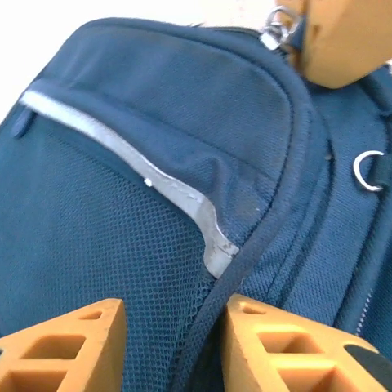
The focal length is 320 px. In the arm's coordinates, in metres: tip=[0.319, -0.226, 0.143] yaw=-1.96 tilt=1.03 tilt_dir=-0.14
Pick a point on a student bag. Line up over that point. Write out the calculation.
Student bag: at (113, 246)
Going straight down, the gripper lands at: (168, 310)
Offset right in the picture: about -0.025 m
Offset up in the picture: about 0.026 m
Picture right, in the arm's axes = (cos(yaw), sin(yaw)) = (cos(-1.96), sin(-1.96)) = (-0.379, -0.925)
Picture up, in the arm's axes = (-sin(yaw), cos(yaw)) = (0.925, -0.379)
Move = offset right * picture right + offset up * picture up = -0.025 * (-0.379, -0.925) + 0.026 * (0.925, -0.379) = (0.034, 0.013) m
New position = tip + move = (0.319, -0.226) + (0.034, 0.013) = (0.353, -0.213) m
Length of the move = sqrt(0.034^2 + 0.013^2) = 0.036 m
Lined up before moving (within 0.02 m)? 0.036 >= 0.02, so no
